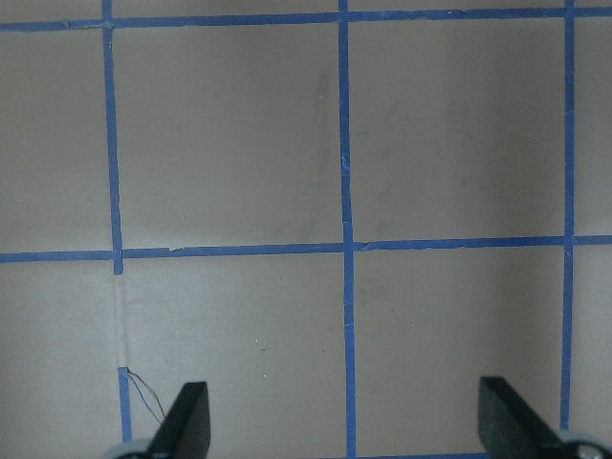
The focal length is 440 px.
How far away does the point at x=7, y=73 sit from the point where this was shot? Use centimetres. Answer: Maybe 45.8 cm.
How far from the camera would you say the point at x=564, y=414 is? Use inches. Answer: 19.3 in, roughly.
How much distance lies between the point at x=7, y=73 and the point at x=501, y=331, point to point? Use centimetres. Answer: Straight line: 59.0 cm.
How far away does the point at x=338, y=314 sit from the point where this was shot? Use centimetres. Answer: Maybe 48.0 cm.
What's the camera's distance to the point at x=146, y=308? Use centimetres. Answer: The point at x=146, y=308 sits about 47.8 cm away.
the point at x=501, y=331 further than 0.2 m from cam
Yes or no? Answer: yes
